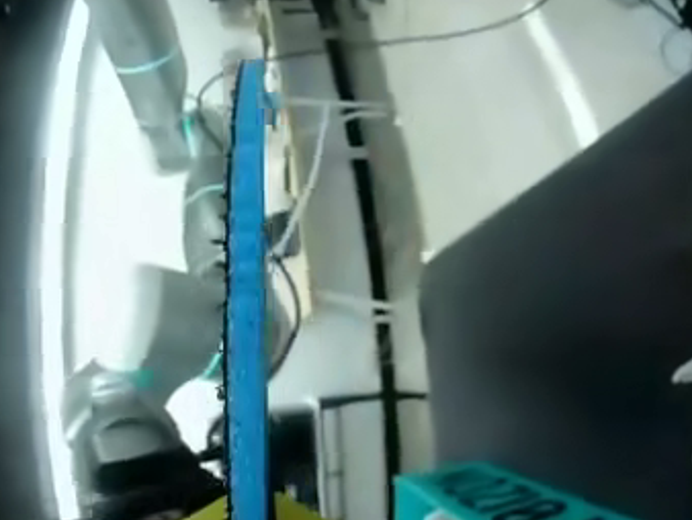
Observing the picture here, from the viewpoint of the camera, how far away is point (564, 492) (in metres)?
0.45

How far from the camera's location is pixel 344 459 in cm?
291.8

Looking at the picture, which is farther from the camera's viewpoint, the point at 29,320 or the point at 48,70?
the point at 48,70

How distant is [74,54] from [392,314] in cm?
354.4

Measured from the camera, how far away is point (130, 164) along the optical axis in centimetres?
311.0

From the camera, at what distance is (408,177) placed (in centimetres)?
279.6

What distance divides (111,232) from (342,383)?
6.884ft

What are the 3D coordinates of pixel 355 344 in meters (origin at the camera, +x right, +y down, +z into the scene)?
(0.074, 0.623, 3.165)

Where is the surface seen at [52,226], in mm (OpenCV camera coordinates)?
(-2035, -318, 2548)

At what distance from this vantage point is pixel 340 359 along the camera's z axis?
3.10 meters

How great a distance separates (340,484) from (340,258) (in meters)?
1.69

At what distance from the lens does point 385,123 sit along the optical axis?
303.8cm

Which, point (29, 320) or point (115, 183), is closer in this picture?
point (29, 320)

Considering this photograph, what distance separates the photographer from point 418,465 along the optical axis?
2.78 metres

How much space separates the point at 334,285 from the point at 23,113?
9.650 ft

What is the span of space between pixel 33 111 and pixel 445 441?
370.4 cm

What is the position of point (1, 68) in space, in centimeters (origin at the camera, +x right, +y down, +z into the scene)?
(-288.3, -191.7, 268.7)

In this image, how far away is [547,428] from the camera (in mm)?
505

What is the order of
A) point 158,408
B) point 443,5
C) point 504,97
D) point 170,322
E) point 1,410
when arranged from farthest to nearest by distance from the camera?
point 1,410, point 443,5, point 504,97, point 170,322, point 158,408

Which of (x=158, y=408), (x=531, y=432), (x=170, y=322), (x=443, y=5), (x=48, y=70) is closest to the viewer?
(x=158, y=408)

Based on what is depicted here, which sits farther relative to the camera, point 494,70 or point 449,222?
point 449,222

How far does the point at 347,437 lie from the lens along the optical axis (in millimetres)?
2959

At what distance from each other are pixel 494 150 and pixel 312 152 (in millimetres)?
1788
